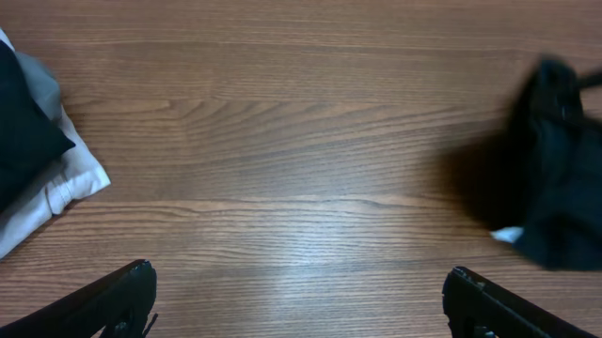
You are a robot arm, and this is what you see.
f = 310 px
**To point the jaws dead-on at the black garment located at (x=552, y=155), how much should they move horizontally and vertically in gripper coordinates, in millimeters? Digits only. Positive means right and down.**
(200, 24)

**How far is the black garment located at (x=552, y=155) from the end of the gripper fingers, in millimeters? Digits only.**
252

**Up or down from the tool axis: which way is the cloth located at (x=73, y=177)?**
down

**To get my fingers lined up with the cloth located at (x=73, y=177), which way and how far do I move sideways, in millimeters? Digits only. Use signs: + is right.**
-217

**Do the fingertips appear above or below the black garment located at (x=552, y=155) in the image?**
below

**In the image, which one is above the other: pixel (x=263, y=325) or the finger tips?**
the finger tips

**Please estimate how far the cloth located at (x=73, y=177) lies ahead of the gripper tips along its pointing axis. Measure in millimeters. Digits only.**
184

